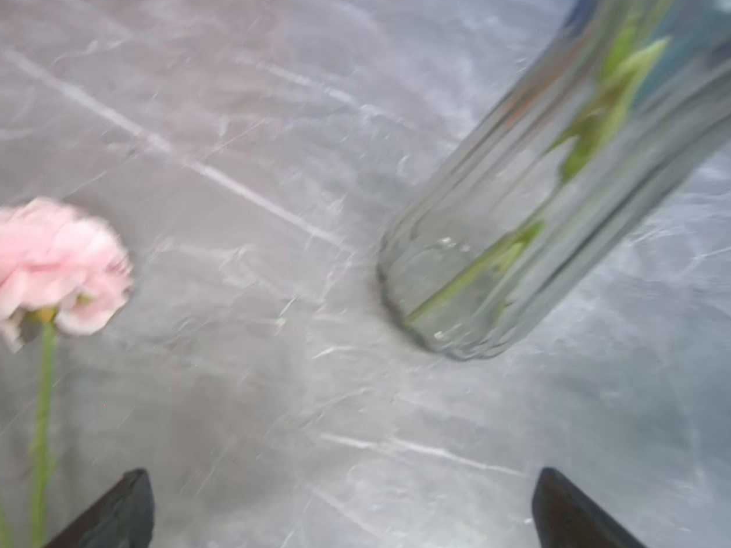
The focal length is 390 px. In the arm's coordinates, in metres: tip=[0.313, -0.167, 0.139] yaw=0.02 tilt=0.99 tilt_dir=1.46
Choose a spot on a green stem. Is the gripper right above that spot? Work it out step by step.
Green stem: at (42, 468)
Going straight down, the gripper lands at: (293, 499)
Offset right in the picture ≈ -0.122 m
Offset up in the picture ≈ 0.013 m
Picture right, in the arm's axes = (cos(yaw), sin(yaw)) = (cos(0.02), sin(0.02)) = (1.000, 0.020)
Picture up, in the arm's axes = (-sin(yaw), cos(yaw)) = (-0.020, 1.000)
Move = offset right × picture right + offset up × picture up = -0.122 × (1.000, 0.020) + 0.013 × (-0.020, 1.000) = (-0.122, 0.011) m
Target = tip + move = (0.313, -0.167) + (-0.122, 0.011) = (0.191, -0.156) m
Distance to move = √((-0.122)² + 0.011²) = 0.122 m
Lined up (within 0.02 m)? 0.122 ≥ 0.02, so no
